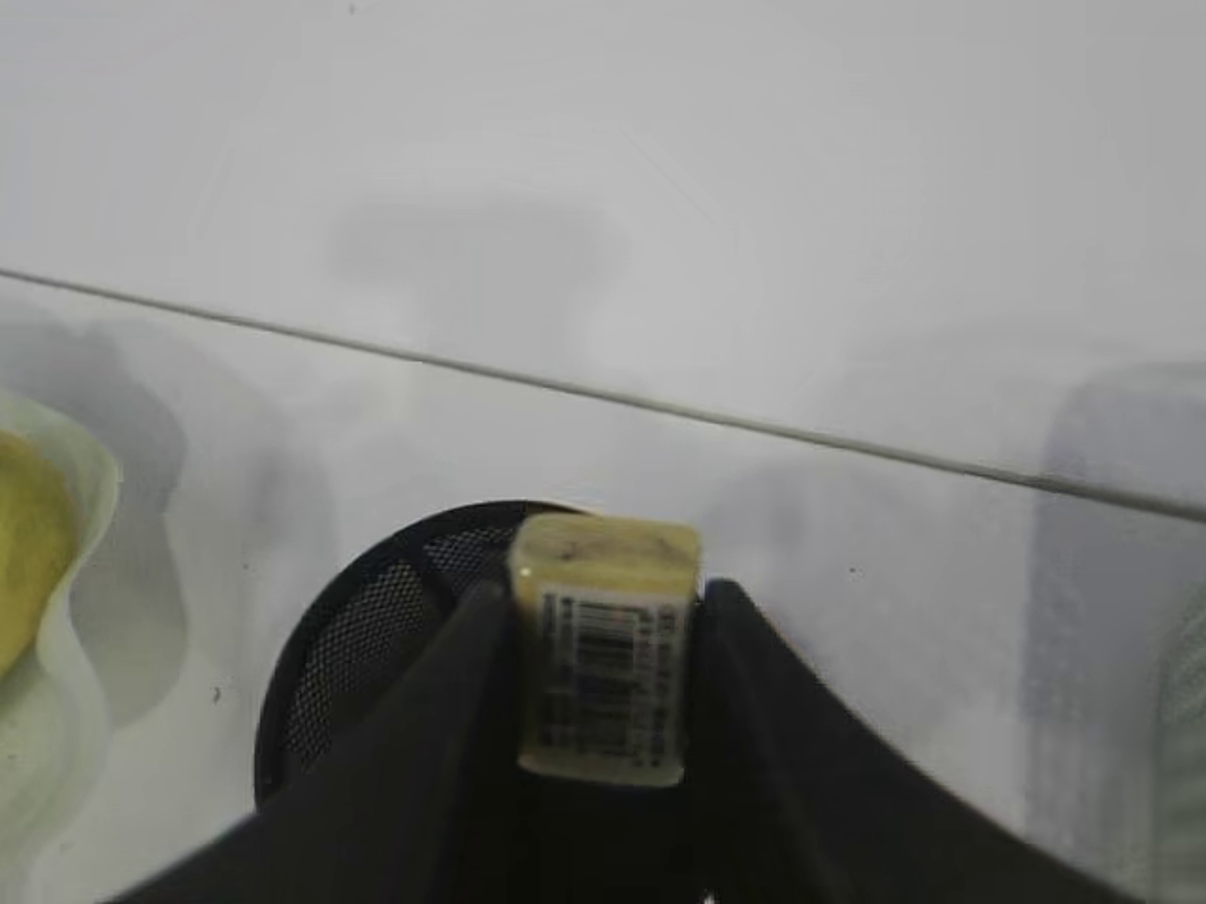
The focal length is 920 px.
(1) Let's figure out how wide the small yellowish eraser is.
Solution: 1.9 centimeters.
(2) Please tell me how long the small yellowish eraser is.
Solution: 3.2 centimeters.
